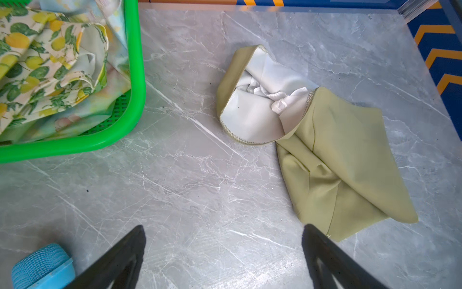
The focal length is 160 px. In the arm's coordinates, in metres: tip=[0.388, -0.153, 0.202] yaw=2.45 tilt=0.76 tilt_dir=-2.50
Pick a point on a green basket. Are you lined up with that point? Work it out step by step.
Green basket: pixel (100, 136)
Where the gripper would land if lowered vertically: (202, 205)
Offset right in the picture ~ -0.119 m
Offset up in the picture ~ 0.076 m
Picture right, in the arm's axes = (cos(yaw), sin(yaw)) = (cos(2.45), sin(2.45)) = (-0.770, 0.638)
Picture up, in the arm's axes = (-sin(yaw), cos(yaw)) = (-0.638, -0.770)
Move = offset right * picture right + offset up * picture up = -0.119 * (-0.770, 0.638) + 0.076 * (-0.638, -0.770) = (0.043, -0.134) m
Goal = tip + move = (0.388, -0.153) + (0.043, -0.134) = (0.431, -0.287) m
Length of the move = sqrt(0.043**2 + (-0.134)**2) = 0.141 m
Lined up (within 0.02 m)? 0.141 >= 0.02, so no
